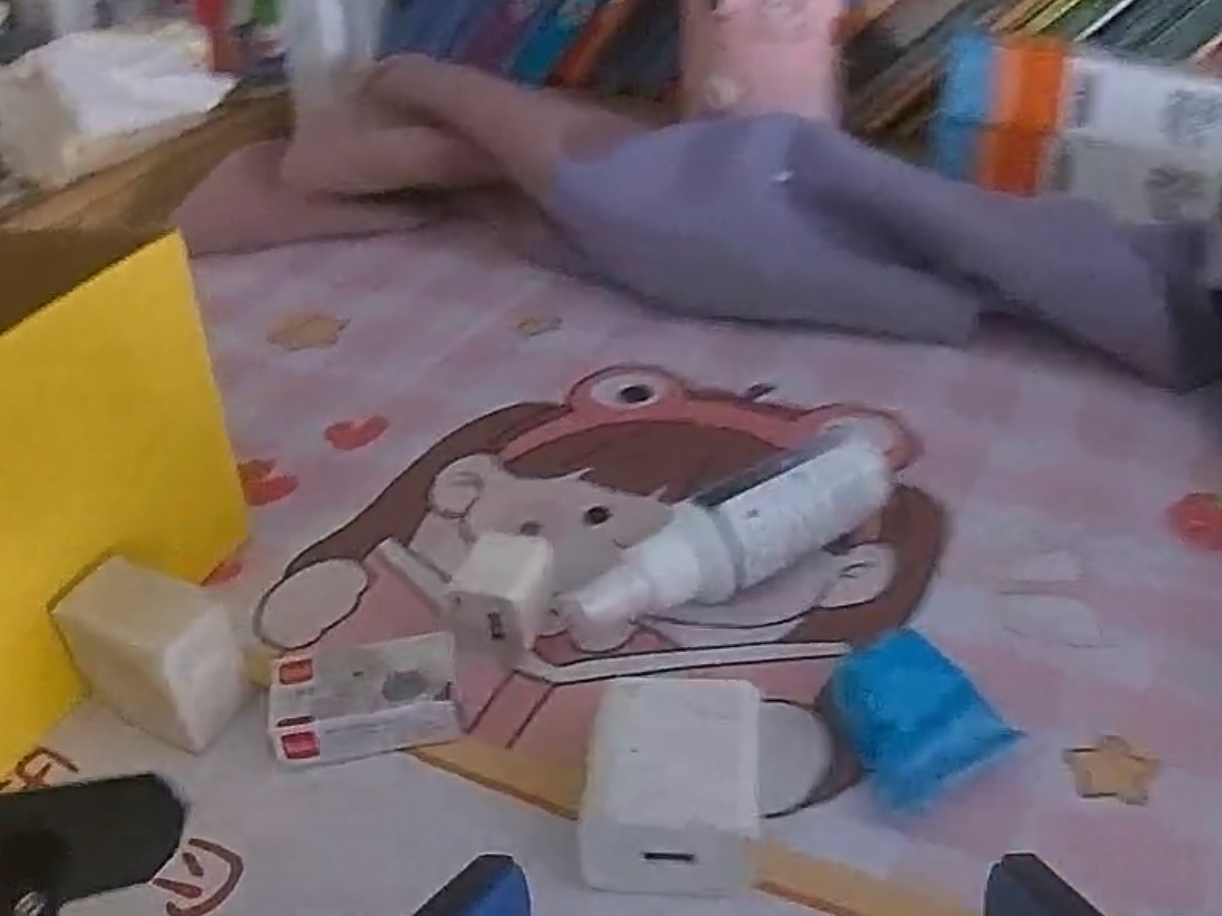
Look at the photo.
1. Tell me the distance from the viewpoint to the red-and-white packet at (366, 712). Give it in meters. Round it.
0.30 m.
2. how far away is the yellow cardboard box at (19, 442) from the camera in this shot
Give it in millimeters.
273 mm.
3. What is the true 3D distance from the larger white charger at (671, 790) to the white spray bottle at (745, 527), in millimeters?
102 mm.
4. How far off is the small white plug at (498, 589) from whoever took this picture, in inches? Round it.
13 in.
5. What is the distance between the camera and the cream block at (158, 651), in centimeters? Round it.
28 cm.
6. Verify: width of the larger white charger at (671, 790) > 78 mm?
No.
